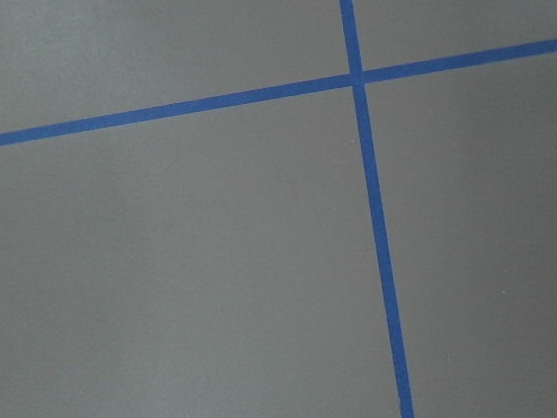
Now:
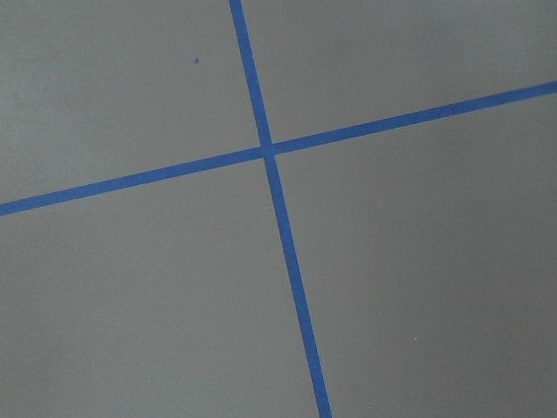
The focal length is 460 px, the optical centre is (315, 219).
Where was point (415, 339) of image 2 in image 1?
[503, 293]
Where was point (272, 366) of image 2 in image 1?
[346, 309]
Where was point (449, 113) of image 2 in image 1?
out of view
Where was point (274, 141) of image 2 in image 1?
[364, 68]
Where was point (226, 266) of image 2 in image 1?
[305, 201]
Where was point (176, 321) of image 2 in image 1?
[250, 253]
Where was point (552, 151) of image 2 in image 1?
out of view
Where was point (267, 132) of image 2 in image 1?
[357, 57]
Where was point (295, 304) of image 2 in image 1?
[376, 246]
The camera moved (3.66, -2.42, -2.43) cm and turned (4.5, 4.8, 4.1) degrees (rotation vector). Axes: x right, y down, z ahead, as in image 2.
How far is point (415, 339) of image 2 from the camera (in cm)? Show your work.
In image 1: (503, 293)
Lens distortion: small
With the camera's turn undone = (503, 293) rotated by (-4.5, -4.8, -4.1) degrees = (468, 316)
Disparity in x = 468 - 415 = 53 px
Pixels from centre = 468 - 315 = 153 px
Depth = (focal length * move right - pixels from centre * move ahead) / disparity = (460 * 3.66 - 153 * (-2.43)) / 53 = (1683.6 - (-371.79)) / 53 = 2055.39 / 53 = 38.8 cm
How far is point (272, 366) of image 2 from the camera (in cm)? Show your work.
In image 1: (346, 309)
Lens distortion: small
With the camera's turn undone = (346, 309) rotated by (-4.5, -4.8, -4.1) degrees = (315, 346)
Disparity in x = 315 - 272 = 43 px
Pixels from centre = 315 - 315 = 0 px
Depth = (focal length * move right - pixels from centre * move ahead) / disparity = (460 * 3.66 - 0 * (-2.43)) / 43 = (1683.6 - 0) / 43 = 1683.6 / 43 = 39.2 cm
